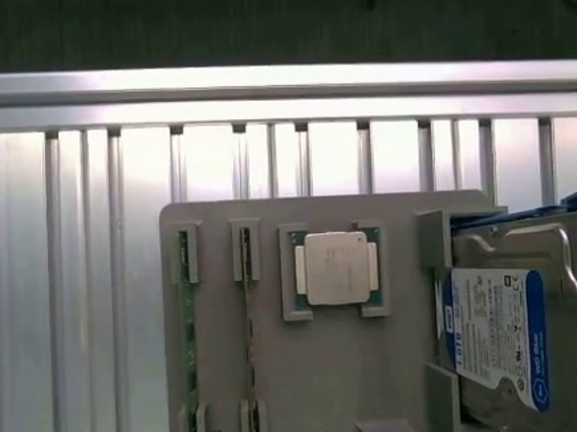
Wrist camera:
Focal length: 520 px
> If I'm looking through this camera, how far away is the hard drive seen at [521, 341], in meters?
0.231 m
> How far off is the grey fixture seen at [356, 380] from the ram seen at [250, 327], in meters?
0.074 m
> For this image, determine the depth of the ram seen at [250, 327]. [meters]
0.313 m
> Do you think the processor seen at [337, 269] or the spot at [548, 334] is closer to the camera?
the spot at [548, 334]
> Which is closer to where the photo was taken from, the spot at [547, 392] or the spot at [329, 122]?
the spot at [547, 392]
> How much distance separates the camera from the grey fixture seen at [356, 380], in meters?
0.321 m
